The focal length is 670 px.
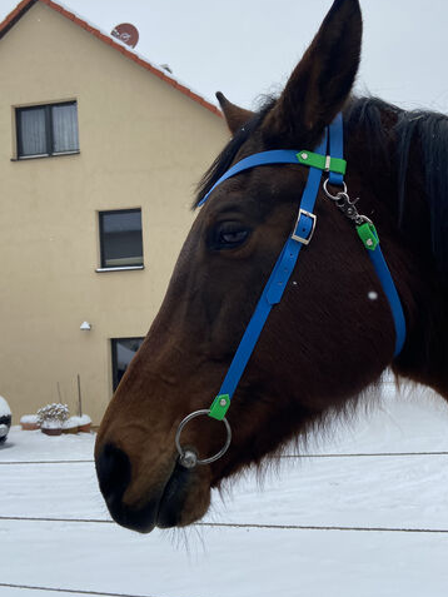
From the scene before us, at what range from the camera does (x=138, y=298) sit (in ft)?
44.3

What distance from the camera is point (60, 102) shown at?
14.2 m

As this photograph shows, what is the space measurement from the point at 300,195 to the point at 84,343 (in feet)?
41.4

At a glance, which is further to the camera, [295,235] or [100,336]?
[100,336]

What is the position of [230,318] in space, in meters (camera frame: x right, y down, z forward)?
(0.02, 0.05, 1.59)

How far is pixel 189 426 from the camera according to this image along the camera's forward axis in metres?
1.58

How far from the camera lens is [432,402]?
2280mm

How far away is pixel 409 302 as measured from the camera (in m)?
1.59

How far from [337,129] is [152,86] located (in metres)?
12.6

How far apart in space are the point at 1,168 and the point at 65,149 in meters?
1.45

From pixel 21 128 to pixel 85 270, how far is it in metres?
3.56

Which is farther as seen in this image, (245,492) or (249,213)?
(245,492)

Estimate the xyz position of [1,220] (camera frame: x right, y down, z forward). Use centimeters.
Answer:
(-474, -166, 1439)

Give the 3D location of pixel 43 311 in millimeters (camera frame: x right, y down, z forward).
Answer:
(-3786, 263, 14098)

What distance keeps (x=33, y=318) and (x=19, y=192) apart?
2707 millimetres

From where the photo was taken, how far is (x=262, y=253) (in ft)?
5.22

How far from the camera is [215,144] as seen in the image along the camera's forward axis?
1309cm

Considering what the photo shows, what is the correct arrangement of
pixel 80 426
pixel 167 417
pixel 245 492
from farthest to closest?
pixel 80 426, pixel 245 492, pixel 167 417

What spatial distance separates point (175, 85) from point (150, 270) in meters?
3.67

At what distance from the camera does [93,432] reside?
13110 mm

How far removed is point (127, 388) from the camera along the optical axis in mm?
1610

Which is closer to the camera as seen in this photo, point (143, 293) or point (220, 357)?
point (220, 357)

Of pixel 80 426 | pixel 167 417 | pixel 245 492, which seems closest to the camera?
pixel 167 417
